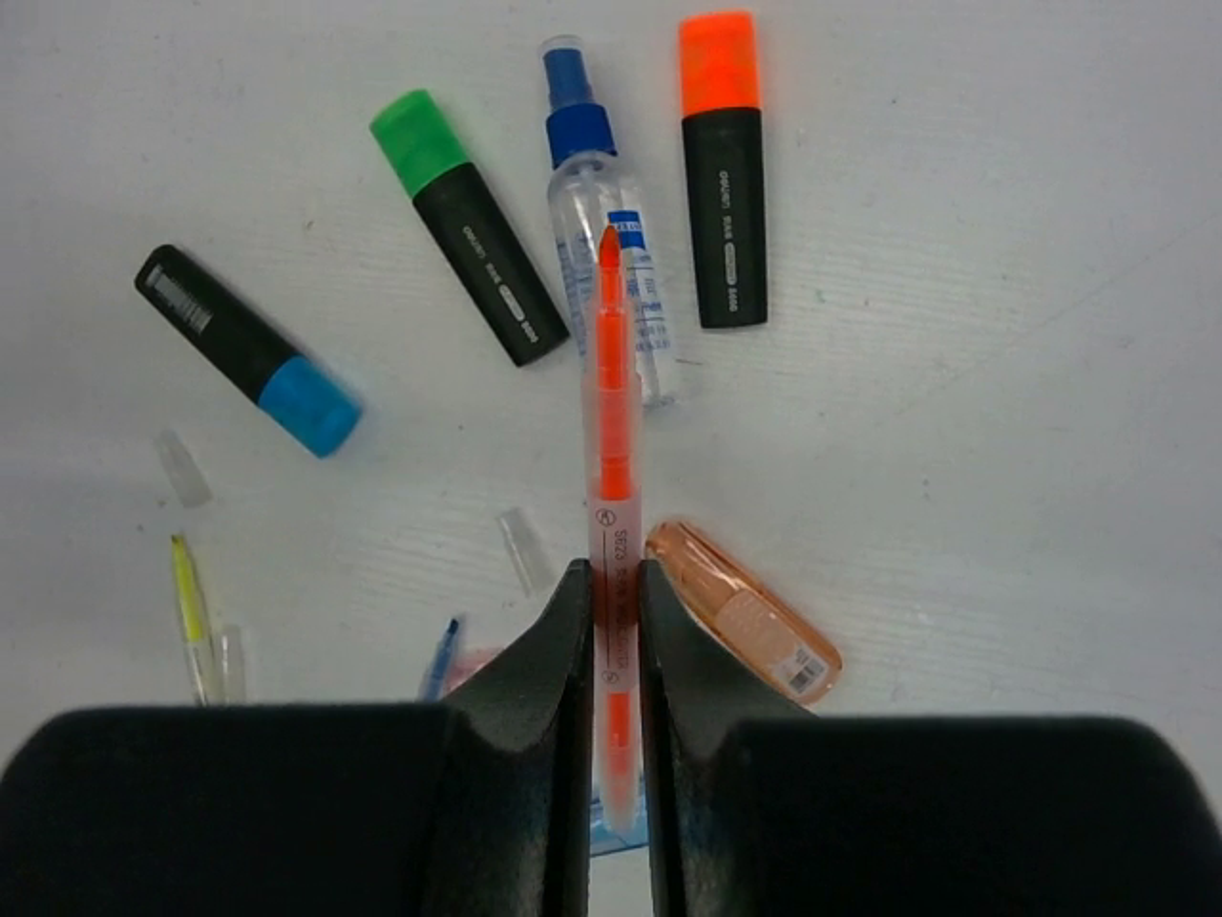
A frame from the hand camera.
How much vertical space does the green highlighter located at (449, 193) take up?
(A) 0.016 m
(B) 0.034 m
(A) 0.016 m
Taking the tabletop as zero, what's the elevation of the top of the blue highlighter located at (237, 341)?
0.016 m
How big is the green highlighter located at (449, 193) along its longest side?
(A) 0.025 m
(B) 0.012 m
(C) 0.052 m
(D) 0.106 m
(D) 0.106 m
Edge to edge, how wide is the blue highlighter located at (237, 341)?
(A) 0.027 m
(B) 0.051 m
(A) 0.027 m
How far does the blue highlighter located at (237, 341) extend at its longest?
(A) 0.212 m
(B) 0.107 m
(B) 0.107 m
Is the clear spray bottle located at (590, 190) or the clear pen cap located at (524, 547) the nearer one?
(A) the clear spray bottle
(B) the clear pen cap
(A) the clear spray bottle
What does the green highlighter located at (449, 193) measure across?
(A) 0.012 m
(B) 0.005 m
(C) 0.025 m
(C) 0.025 m
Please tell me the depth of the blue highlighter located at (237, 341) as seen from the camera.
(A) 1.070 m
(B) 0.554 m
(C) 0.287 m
(C) 0.287 m
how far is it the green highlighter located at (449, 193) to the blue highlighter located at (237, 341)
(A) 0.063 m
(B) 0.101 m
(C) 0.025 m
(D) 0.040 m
(B) 0.101 m
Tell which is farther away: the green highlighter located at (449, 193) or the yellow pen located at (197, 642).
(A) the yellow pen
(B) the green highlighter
(A) the yellow pen
